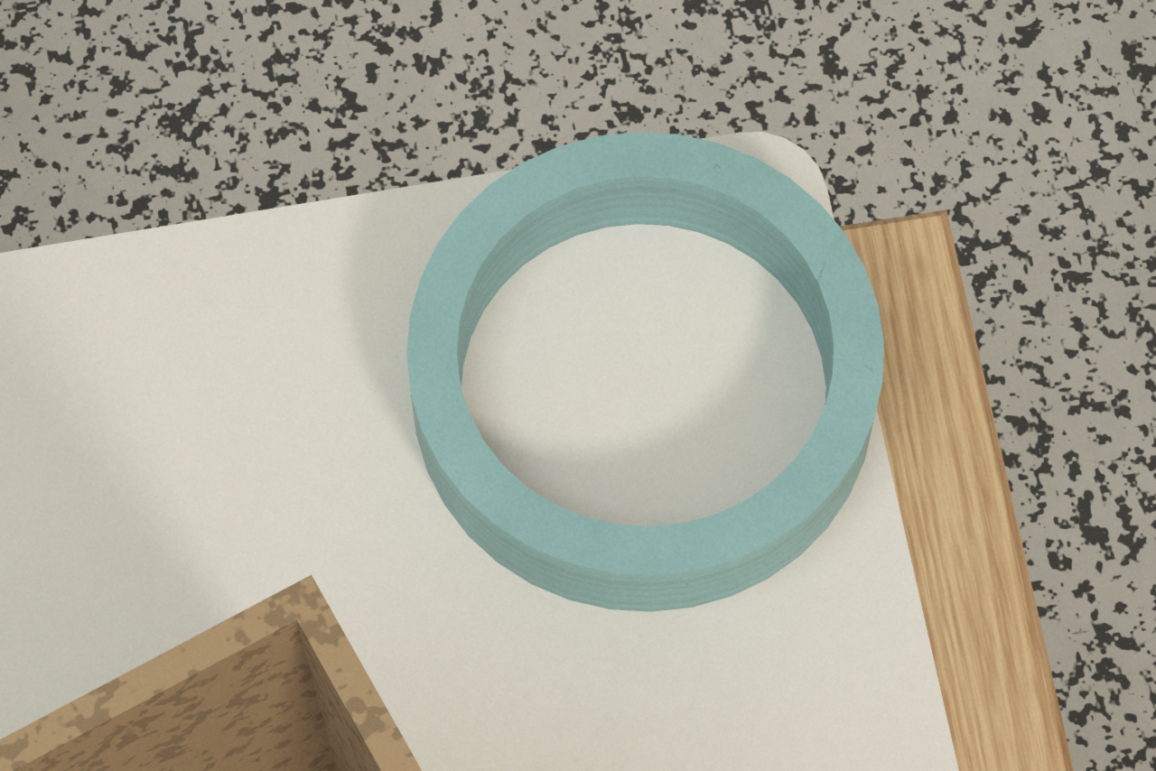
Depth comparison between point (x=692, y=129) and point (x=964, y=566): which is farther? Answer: point (x=692, y=129)
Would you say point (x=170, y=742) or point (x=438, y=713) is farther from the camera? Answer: point (x=438, y=713)
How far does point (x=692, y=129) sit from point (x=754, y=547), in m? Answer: 1.083 metres
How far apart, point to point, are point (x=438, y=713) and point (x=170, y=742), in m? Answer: 0.156 metres
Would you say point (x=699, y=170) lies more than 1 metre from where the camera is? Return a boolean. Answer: false
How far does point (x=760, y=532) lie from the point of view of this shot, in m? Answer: 0.667 metres
